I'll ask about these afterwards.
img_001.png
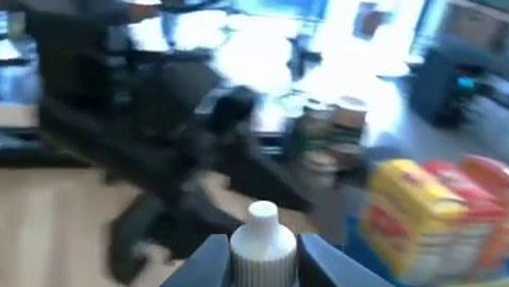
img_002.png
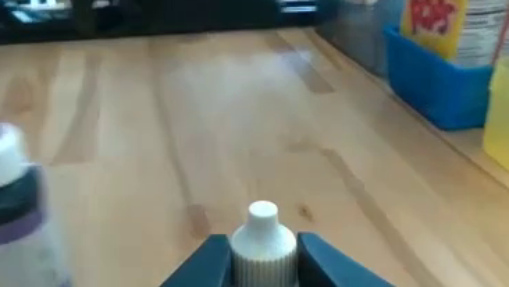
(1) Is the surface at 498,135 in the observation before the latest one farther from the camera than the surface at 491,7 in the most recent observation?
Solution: Yep
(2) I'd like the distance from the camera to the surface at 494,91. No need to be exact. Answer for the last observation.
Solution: 333 millimetres
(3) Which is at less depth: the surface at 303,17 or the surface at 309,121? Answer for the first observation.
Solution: The surface at 309,121
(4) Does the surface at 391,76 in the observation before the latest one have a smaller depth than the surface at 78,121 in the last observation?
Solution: Nope
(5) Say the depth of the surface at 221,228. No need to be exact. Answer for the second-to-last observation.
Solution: 277 millimetres
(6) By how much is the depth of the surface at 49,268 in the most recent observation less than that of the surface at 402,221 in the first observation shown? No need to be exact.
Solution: 203 millimetres
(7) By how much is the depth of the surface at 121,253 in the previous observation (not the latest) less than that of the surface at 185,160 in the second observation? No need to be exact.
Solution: 82 millimetres
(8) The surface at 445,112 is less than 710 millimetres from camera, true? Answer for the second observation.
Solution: Yep
